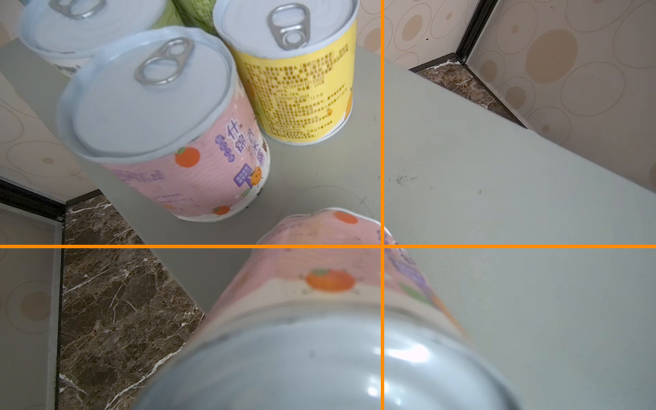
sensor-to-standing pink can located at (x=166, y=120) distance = 0.093 m
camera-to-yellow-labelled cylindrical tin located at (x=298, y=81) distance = 0.116 m
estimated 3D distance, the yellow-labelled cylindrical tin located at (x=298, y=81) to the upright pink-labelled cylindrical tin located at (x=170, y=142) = 0.065 m
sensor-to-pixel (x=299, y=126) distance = 0.143 m
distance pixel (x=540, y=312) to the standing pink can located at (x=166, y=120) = 0.190 m
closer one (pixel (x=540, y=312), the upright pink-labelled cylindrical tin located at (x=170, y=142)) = the upright pink-labelled cylindrical tin located at (x=170, y=142)
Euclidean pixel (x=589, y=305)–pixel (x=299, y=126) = 0.175 m
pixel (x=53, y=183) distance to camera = 0.533 m
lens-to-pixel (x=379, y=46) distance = 0.606 m
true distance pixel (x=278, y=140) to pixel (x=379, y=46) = 0.595 m
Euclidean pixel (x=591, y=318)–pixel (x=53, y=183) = 0.875 m
